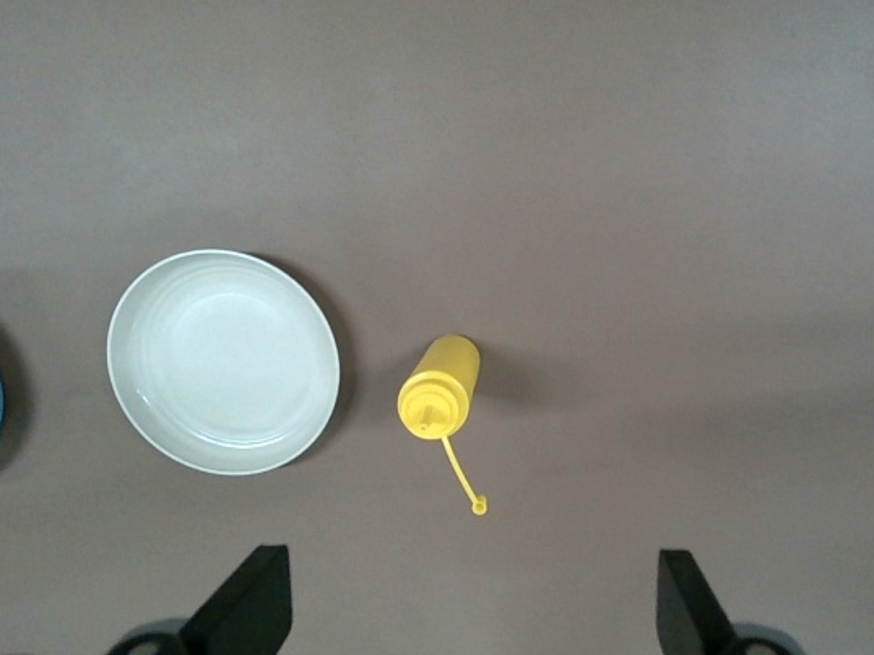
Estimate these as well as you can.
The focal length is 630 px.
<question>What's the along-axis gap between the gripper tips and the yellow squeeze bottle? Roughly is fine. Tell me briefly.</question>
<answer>Approximately 25 centimeters.</answer>
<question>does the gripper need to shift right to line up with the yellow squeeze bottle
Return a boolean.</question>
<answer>False</answer>
